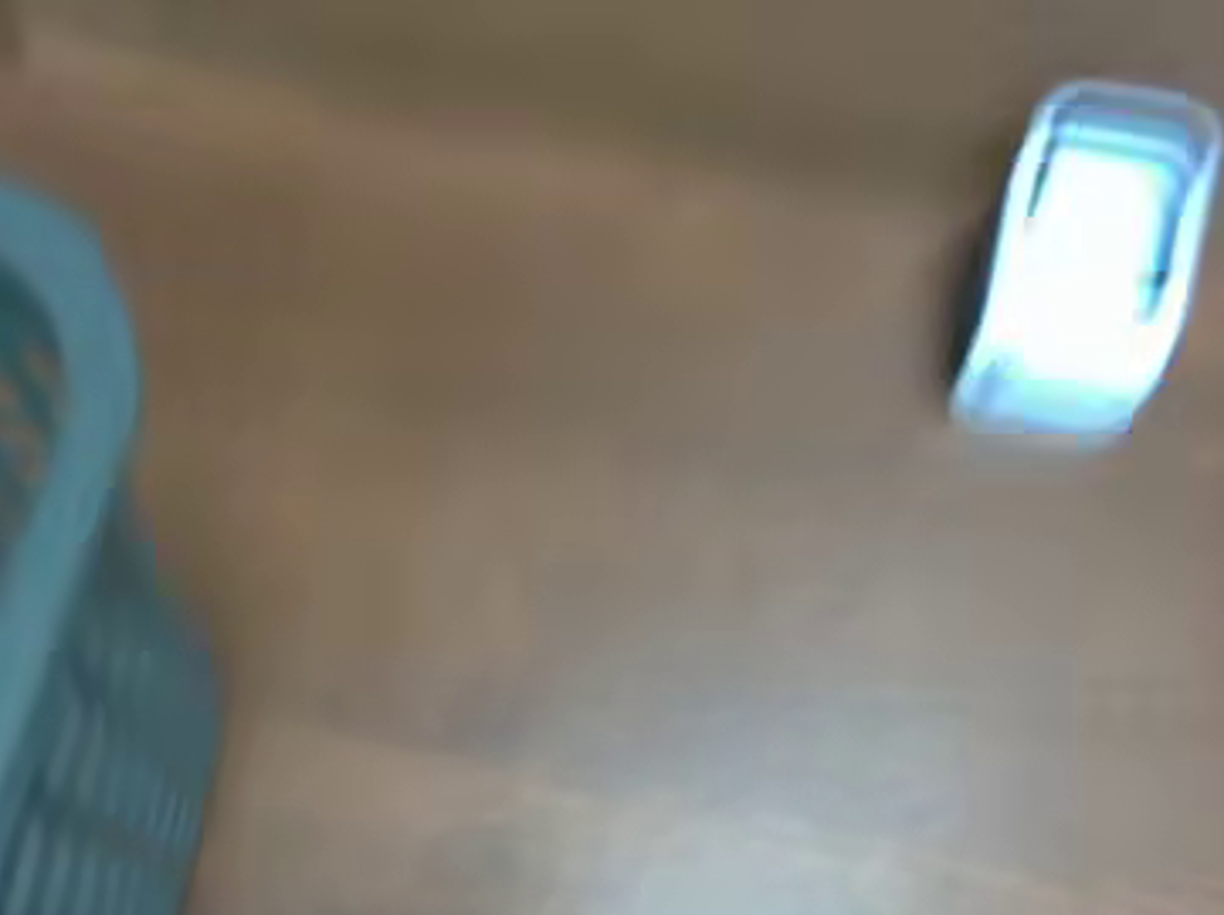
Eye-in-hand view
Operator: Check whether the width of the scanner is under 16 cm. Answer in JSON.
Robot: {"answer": true}
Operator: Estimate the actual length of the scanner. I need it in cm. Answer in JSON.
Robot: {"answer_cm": 16.7}
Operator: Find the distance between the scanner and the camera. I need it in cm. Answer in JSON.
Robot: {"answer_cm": 52.0}
